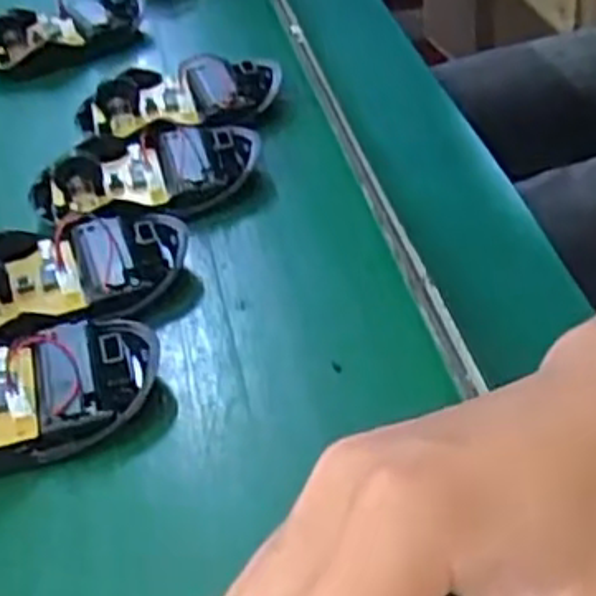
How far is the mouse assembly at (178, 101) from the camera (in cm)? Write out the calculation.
Endpoints: (79, 106), (281, 82)
Real span: about 9.6 cm
Span in pixels = sqrt((281 - 79)^2 + (106 - 82)^2) = 203 px
Focal length: about 960 px
Depth = focal length * real span / span in pixels = 960 * 9.6 / 203 = 45.4 cm
